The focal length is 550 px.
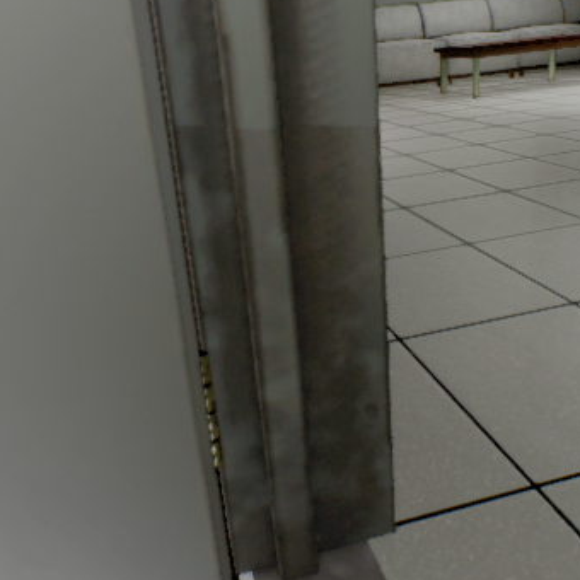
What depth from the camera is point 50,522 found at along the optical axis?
74 cm

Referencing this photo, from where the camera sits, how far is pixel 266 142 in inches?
23.3

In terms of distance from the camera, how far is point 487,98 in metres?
5.56

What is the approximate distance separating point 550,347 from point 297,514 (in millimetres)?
817

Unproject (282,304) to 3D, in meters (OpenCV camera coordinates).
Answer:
(-0.01, 0.01, 0.68)

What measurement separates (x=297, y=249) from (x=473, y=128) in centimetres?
377

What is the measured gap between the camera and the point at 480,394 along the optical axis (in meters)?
1.20

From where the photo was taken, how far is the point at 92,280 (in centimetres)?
59

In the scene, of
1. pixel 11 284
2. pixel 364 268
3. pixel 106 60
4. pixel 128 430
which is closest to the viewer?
pixel 106 60

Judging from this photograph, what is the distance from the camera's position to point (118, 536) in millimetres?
748

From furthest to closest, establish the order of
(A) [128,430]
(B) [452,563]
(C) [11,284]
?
(B) [452,563] → (A) [128,430] → (C) [11,284]

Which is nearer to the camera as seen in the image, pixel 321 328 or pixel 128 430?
pixel 128 430

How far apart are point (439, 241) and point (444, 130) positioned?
7.80 feet

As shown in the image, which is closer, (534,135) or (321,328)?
(321,328)

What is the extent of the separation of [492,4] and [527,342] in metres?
7.77

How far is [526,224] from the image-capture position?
209 centimetres

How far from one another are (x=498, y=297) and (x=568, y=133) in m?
2.54

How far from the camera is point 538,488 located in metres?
0.98

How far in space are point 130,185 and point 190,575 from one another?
527mm

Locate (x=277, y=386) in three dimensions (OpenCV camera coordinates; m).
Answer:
(-0.02, 0.12, 0.72)

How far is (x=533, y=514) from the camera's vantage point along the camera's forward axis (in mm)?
934

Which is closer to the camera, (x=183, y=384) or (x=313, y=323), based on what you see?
(x=183, y=384)

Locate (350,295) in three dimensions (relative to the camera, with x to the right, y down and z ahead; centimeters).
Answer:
(8, 0, 74)
